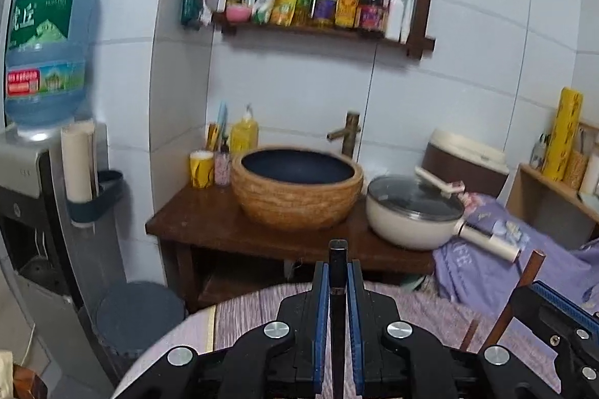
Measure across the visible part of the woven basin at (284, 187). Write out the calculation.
Physical size ≈ 34.5 cm
Edges: (231, 182), (358, 196)
Apparent size = sqrt((358 - 231)^2 + (196 - 182)^2) = 128 px
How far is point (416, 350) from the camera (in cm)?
6.9
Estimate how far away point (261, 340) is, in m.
0.074
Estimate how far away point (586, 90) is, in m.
0.959
